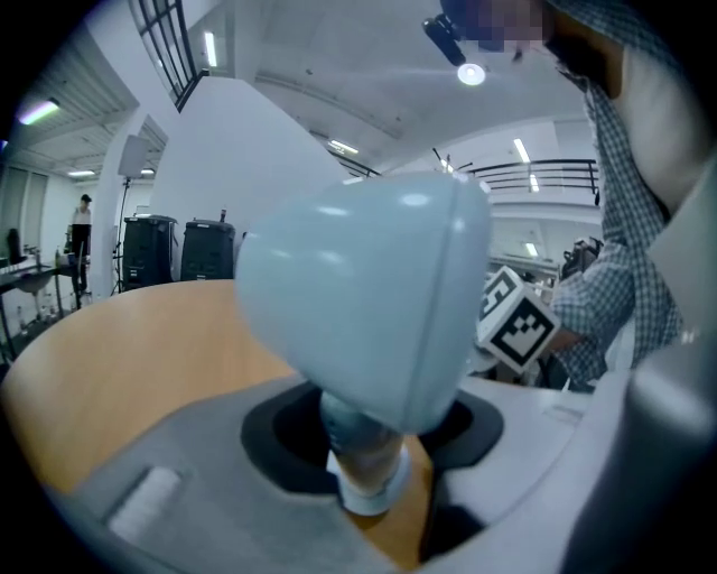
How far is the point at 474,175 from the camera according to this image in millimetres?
3258

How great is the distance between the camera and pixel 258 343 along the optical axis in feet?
0.823

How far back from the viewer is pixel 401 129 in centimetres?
437.7

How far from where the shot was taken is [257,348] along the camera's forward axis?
0.238 m

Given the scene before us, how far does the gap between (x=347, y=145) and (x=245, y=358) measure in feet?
25.590

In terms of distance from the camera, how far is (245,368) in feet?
0.617

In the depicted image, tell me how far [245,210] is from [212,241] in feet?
2.704

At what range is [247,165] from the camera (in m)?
1.813

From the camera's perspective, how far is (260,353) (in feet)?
0.748

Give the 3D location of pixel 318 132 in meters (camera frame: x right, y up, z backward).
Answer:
(-1.701, 5.691, -4.922)

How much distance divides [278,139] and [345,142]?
4.919 meters

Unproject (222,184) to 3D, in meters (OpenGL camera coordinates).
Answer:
(-1.956, 1.385, -1.708)

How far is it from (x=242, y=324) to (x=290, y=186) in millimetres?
2664

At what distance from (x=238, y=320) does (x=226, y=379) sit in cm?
18.2

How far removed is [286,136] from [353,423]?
10.707 ft

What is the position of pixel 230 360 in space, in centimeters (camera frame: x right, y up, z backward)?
(-19.0, -10.8, -19.0)

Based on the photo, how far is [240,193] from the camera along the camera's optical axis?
187.8 centimetres

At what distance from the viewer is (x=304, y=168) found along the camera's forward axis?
2.275 m
